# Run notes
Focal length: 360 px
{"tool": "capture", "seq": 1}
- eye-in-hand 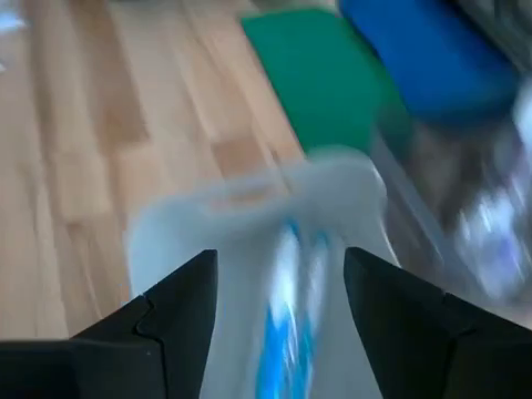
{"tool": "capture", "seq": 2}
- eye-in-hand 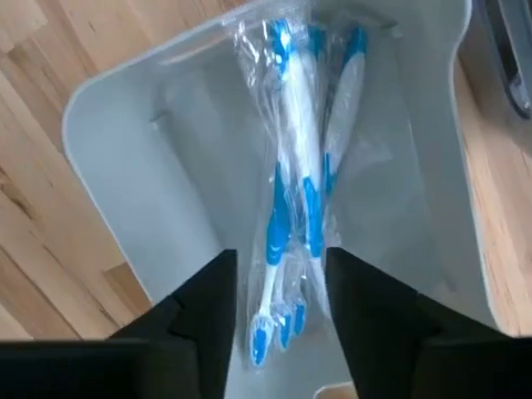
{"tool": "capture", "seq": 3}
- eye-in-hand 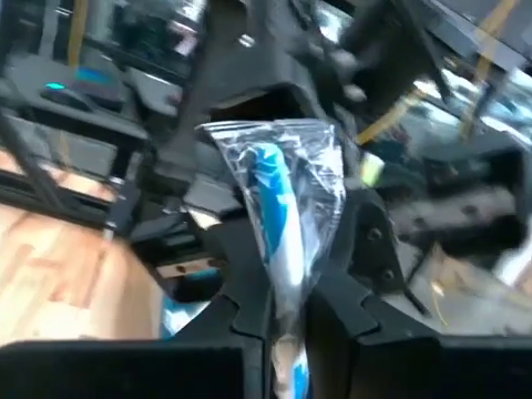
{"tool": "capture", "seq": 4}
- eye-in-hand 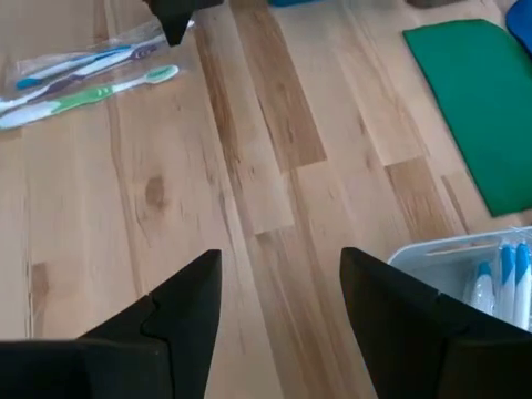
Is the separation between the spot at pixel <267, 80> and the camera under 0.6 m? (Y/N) Y
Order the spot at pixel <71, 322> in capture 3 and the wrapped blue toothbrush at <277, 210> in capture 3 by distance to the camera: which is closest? the wrapped blue toothbrush at <277, 210> in capture 3
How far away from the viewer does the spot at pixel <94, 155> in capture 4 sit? 0.322 m
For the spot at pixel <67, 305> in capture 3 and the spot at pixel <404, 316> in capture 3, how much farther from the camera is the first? 0.331 m
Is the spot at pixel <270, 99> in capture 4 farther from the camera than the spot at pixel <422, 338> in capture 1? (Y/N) Y
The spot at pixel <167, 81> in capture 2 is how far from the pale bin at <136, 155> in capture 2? 0.051 m
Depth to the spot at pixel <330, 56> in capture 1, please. 0.332 m
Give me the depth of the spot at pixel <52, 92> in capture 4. 0.343 m
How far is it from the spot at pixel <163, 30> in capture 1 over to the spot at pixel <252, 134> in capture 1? 0.149 m
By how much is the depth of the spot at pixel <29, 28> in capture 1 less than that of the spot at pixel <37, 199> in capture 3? 0.194 m
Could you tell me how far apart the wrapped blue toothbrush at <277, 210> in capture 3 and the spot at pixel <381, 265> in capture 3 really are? 0.092 m
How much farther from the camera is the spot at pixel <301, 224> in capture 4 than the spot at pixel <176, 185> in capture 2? 0.092 m
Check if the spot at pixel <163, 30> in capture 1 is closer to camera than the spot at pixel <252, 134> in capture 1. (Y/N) N
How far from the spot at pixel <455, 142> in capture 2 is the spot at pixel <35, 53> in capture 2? 0.217 m
